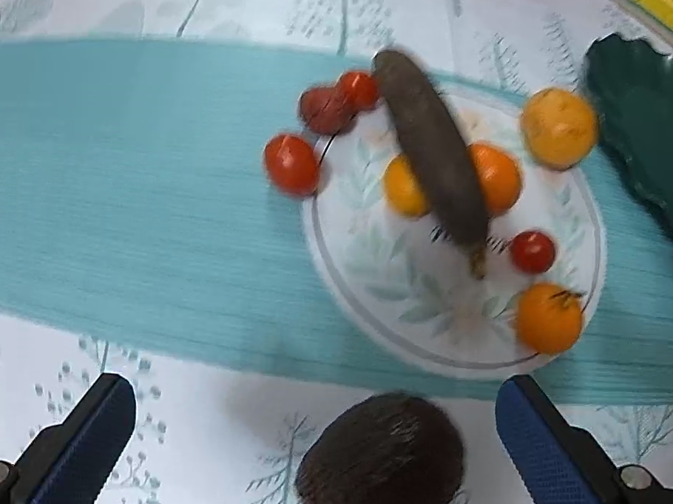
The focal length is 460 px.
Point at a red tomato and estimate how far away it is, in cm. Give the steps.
Pixel: (290, 160)
Opposite edges: (291, 134), (291, 194)
Apparent size = 194 − 134 = 60 px
Physical size ≈ 3.2 cm
Distance = focal length × physical size ÷ apparent size = 460 × 3.2 ÷ 60 = 24.5 cm
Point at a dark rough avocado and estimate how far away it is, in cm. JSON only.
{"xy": [388, 464], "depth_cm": 15.6}
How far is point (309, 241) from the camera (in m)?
0.25
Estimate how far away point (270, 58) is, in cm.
30.3
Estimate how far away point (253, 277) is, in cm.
23.8
